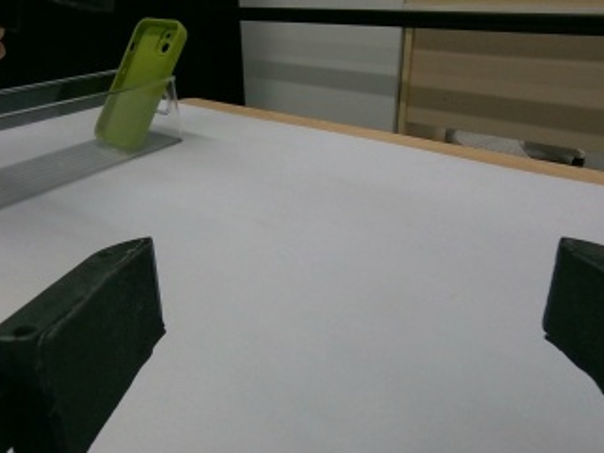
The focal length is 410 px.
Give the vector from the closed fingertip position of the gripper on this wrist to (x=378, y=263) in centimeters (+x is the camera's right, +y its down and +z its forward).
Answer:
(3.8, 1.8, 15.8)

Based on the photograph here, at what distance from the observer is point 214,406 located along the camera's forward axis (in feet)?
0.594

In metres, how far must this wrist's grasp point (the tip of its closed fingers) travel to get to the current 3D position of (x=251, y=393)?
0.108

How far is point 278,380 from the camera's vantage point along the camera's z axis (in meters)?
0.192

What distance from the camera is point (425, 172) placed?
1.295 ft

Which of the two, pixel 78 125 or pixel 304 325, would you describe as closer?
pixel 304 325

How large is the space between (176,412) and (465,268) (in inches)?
7.39

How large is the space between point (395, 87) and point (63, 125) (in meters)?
1.298

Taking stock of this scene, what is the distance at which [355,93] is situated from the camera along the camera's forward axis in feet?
5.165

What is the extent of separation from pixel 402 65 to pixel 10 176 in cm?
135.8

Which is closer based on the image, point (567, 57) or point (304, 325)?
point (304, 325)

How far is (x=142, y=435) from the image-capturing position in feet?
0.560

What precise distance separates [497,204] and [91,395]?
1.093 ft

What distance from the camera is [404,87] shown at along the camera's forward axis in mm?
1490

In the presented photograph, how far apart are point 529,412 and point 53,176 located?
1.334ft

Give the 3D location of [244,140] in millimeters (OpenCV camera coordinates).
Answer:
(-67, -101, 487)

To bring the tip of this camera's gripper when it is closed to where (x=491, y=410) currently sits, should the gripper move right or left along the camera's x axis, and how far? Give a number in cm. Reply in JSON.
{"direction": "right", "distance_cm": 7.0}

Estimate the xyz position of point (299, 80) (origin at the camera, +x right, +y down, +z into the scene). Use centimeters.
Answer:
(-0.9, -60.5, 169.5)

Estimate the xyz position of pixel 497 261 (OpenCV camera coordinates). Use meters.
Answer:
(0.130, 0.023, 0.267)

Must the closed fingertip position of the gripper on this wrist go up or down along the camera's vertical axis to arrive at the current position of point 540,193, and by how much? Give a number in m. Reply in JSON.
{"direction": "up", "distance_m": 0.035}

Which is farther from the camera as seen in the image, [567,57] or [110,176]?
[567,57]

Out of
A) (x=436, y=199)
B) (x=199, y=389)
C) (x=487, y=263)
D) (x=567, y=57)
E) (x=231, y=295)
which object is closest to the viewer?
(x=199, y=389)

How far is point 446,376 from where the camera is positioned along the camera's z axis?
0.190 m

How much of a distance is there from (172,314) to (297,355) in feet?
0.255

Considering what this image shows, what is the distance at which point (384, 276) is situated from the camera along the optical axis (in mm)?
257

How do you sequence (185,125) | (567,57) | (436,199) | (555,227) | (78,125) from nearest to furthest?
(555,227)
(436,199)
(78,125)
(185,125)
(567,57)

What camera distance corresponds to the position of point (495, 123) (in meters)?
1.370
